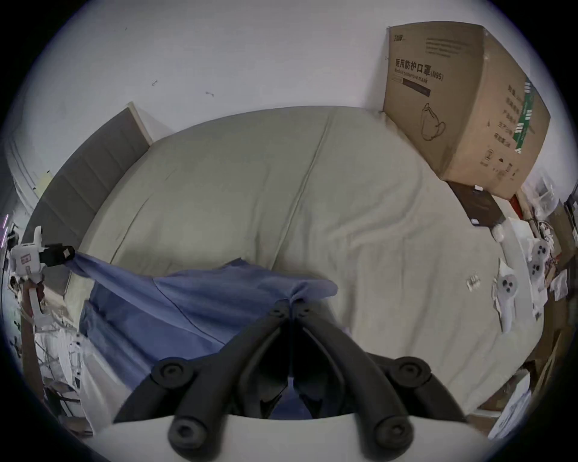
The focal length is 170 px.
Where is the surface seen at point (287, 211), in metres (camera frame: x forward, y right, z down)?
(0.326, -0.004, -0.037)

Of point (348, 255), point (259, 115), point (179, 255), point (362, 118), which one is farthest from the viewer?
point (259, 115)

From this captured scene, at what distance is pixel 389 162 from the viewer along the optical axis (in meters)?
0.393

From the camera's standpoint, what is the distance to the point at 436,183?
339 millimetres

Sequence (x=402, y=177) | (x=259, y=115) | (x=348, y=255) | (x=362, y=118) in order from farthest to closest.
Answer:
1. (x=259, y=115)
2. (x=362, y=118)
3. (x=402, y=177)
4. (x=348, y=255)

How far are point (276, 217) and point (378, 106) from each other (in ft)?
2.881

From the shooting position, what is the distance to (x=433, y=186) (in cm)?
33.3

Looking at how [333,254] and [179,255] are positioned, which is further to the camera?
[179,255]

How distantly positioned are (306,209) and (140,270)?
400 millimetres

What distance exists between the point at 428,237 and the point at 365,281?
17.1cm

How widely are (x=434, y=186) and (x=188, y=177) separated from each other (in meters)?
0.702

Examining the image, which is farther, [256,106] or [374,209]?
[256,106]

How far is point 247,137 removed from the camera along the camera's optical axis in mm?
545

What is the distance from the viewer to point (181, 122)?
0.792 m

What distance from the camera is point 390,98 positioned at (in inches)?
21.96

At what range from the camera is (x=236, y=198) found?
0.365m

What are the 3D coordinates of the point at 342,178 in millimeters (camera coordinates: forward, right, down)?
(366, 121, -120)

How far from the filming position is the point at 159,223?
0.359 meters

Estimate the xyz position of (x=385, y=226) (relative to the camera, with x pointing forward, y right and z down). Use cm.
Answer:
(28.4, 17.8, -0.8)

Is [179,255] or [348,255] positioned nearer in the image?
[348,255]

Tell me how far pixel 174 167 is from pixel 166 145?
0.396m

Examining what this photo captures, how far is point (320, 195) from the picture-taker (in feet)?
1.121

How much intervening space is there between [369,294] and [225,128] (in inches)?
31.75
